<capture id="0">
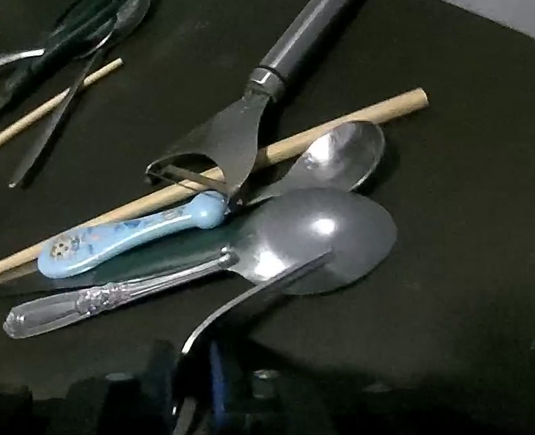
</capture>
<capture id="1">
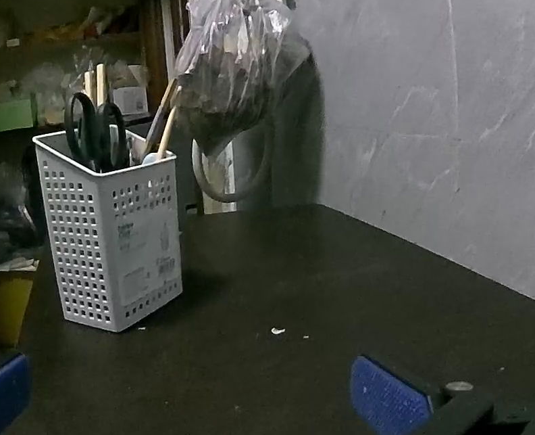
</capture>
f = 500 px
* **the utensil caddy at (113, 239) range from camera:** 391mm
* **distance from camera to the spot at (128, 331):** 412mm
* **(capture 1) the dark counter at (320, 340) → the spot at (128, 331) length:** 162mm
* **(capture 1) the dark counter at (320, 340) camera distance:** 394mm
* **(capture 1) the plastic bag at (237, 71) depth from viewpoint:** 746mm
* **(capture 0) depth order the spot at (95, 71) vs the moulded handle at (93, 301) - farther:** the spot at (95, 71)
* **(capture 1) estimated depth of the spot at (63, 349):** 376mm
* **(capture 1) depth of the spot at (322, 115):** 835mm
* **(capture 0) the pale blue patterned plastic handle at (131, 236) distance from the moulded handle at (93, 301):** 30mm
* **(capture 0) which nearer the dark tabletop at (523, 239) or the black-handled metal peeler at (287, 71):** the dark tabletop
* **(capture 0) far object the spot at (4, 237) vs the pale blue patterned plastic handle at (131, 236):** the spot at (4, 237)
